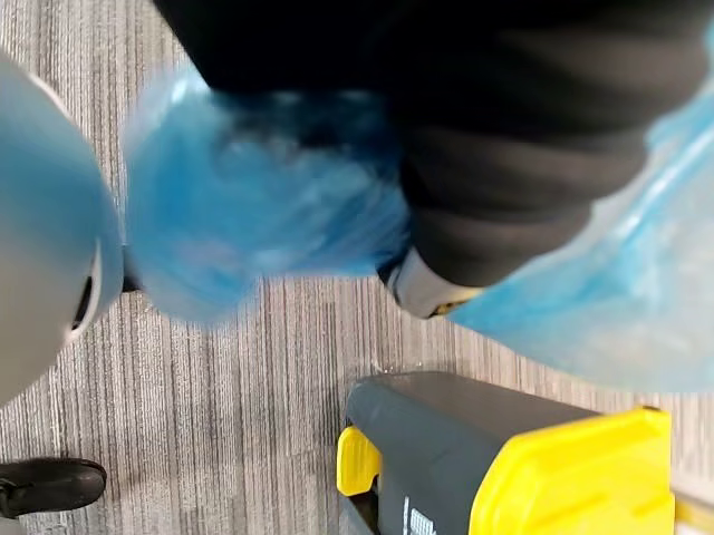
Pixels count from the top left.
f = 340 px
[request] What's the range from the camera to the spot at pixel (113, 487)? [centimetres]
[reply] 50.0 cm
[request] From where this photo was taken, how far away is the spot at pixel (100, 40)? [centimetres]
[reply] 49.3 cm
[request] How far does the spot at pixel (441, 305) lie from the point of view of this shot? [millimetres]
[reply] 98 mm
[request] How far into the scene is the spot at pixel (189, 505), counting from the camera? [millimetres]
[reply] 546 mm
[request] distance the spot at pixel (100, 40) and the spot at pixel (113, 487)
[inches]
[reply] 26.1 in
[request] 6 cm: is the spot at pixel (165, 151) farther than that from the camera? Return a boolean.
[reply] true
